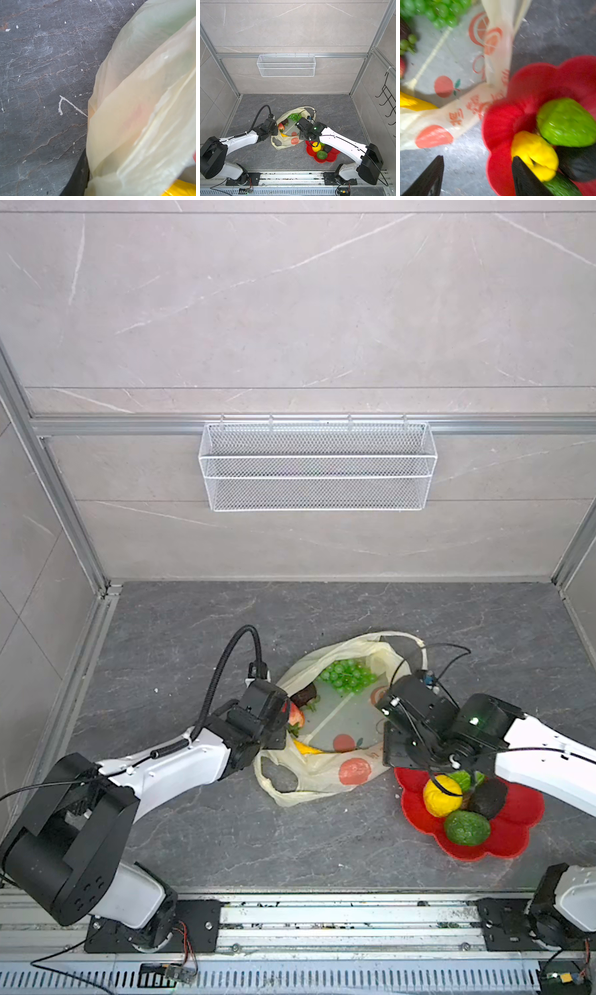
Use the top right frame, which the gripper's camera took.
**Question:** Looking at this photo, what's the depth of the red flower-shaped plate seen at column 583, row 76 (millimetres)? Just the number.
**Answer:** 200

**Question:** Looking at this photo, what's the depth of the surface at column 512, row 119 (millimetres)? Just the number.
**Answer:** 226

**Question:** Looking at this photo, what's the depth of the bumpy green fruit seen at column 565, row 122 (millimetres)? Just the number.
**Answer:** 166

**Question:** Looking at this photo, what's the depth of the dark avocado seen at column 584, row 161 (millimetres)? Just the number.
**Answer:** 184

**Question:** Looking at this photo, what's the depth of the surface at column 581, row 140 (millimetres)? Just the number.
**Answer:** 165

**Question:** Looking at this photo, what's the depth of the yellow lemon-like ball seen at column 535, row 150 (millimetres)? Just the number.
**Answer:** 168

